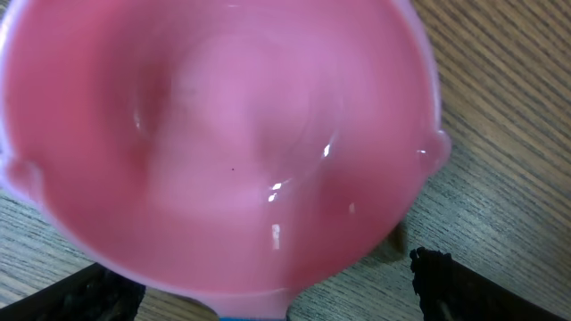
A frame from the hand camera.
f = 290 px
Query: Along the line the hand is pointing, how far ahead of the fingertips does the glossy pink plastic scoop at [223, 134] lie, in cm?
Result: 1.0cm.
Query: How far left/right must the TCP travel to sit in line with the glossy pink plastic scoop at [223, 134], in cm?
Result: 1.8cm left.
